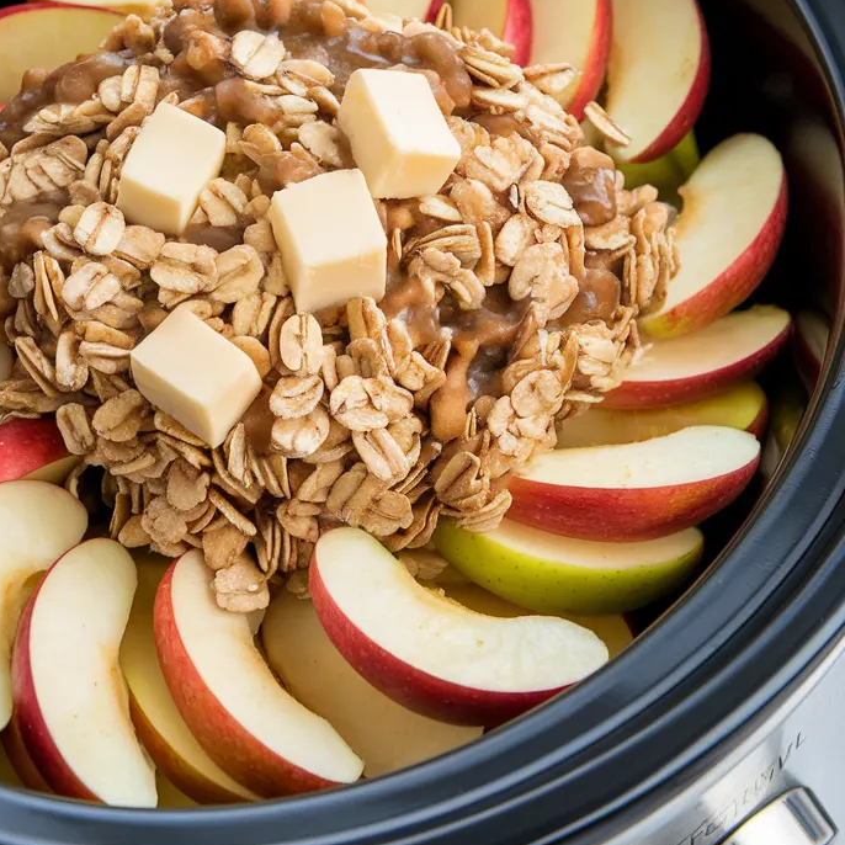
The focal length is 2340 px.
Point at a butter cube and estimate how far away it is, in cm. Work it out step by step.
Location: (195, 376)
Endpoints: (150, 333), (238, 419)
Apparent size = sqrt((238 - 150)**2 + (419 - 333)**2) = 123 px
Physical size ~ 3.0 cm
Depth = focal length * physical size / apparent size = 2340 * 3.0 / 123 = 57.1 cm
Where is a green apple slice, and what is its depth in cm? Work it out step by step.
Location: (569, 567)
Endpoints: (440, 551), (689, 575)
Apparent size = sqrt((689 - 440)**2 + (575 - 551)**2) = 250 px
Physical size ~ 6.4 cm
Depth = focal length * physical size / apparent size = 2340 * 6.4 / 250 = 59.9 cm
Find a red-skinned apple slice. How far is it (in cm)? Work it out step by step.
Location: (439, 638)
Endpoints: (309, 583), (561, 687)
Apparent size = sqrt((561 - 309)**2 + (687 - 583)**2) = 273 px
Physical size ~ 6.6 cm
Depth = focal length * physical size / apparent size = 2340 * 6.6 / 273 = 56.6 cm
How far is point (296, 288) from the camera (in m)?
0.591
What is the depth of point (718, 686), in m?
0.514
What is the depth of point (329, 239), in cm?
58.3
